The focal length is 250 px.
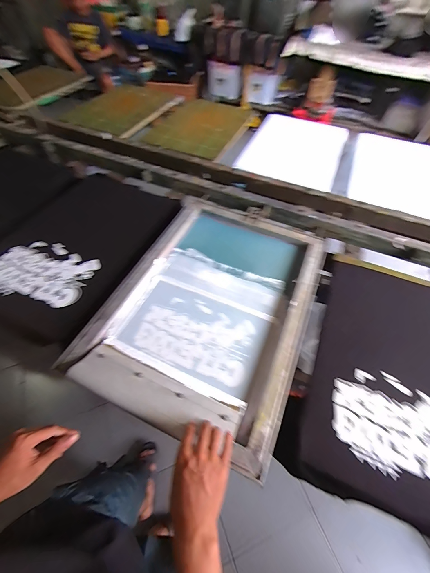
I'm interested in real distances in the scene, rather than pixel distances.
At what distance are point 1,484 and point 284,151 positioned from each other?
62.76 inches

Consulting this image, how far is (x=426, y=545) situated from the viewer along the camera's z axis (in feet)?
3.670

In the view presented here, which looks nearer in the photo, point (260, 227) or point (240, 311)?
point (240, 311)

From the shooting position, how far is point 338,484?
54.9 centimetres

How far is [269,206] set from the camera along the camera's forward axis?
906mm

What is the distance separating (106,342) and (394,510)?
72.3cm

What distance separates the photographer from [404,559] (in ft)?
3.617

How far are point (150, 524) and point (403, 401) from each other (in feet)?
3.808

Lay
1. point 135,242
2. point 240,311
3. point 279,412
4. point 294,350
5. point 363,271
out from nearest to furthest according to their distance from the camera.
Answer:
point 279,412 → point 294,350 → point 240,311 → point 363,271 → point 135,242

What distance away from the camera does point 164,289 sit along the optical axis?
71.3 centimetres

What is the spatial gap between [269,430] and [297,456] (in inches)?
4.63

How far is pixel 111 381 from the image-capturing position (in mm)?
513

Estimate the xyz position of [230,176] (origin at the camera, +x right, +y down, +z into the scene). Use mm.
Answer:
(66, -464, 1067)

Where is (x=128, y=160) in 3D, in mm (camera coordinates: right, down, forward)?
(-363, -530, 1065)

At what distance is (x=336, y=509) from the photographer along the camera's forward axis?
1.185 meters

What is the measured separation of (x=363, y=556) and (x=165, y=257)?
1.533 m

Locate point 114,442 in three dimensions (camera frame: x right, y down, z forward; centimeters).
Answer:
(-51.7, 79.9, 130.1)

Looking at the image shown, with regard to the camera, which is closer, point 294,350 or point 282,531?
point 294,350

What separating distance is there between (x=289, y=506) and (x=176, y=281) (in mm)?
1267

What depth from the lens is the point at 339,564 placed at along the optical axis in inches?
43.62

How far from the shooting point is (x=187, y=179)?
98.2 centimetres

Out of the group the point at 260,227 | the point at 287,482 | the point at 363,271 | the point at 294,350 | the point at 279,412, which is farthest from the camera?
the point at 287,482

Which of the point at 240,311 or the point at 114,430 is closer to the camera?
the point at 240,311
